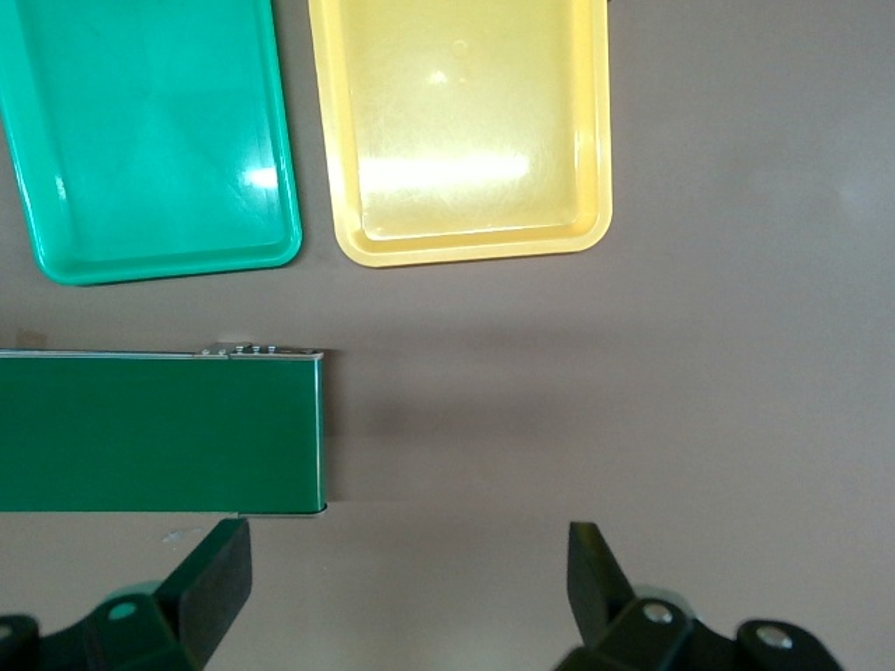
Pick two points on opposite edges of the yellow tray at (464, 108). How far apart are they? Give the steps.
Physical span ≈ 26.2 cm
Edge pixels: (325, 134), (609, 127)
Span in pixels = √((609 − 325)² + (134 − 127)²) = 284 px
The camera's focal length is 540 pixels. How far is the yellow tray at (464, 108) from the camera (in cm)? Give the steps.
Distance = focal length × physical span ÷ span in pixels = 540 × 26.2 ÷ 284 = 49.8 cm
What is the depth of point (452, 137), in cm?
52.1
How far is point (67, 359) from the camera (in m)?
0.479
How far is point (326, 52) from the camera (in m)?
0.479
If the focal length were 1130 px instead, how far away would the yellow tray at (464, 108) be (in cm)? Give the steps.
Distance = focal length × physical span ÷ span in pixels = 1130 × 26.2 ÷ 284 = 104.2 cm
